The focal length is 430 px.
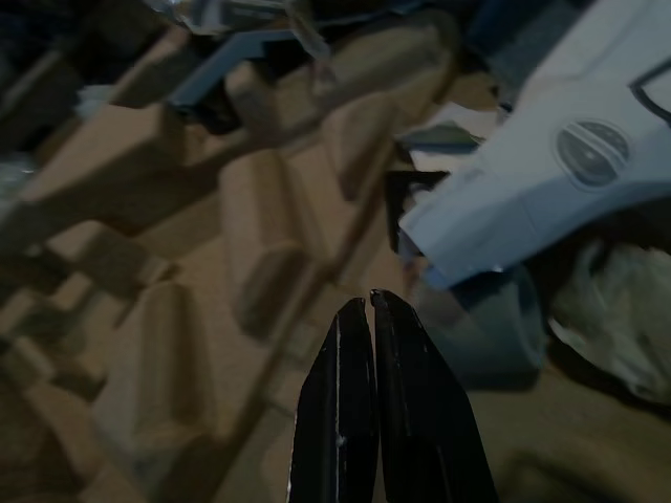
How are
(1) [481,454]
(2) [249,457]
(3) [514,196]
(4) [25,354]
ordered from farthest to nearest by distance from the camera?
(4) [25,354], (2) [249,457], (3) [514,196], (1) [481,454]

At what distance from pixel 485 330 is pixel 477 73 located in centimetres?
14.1

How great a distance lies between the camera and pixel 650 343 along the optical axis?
0.324 ft

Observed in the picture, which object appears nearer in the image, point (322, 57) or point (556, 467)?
point (556, 467)

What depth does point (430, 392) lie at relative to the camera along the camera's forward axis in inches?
2.82

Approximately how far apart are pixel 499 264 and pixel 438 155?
7.2 centimetres

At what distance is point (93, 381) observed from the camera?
0.18 m

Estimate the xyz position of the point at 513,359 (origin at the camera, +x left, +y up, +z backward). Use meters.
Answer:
(-0.048, -0.032, -0.113)

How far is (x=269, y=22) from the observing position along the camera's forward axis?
0.666ft

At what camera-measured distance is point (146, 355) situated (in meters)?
0.15

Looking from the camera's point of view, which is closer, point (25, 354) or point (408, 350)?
point (408, 350)

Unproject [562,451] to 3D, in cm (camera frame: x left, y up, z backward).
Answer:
(-6.0, -5.5, -11.1)

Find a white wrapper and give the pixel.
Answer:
[546, 177]

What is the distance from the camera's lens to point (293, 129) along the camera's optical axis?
21.1 centimetres

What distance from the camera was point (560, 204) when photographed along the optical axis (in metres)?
0.09

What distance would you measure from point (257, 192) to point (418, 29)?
0.356 feet

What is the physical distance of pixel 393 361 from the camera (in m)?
0.08
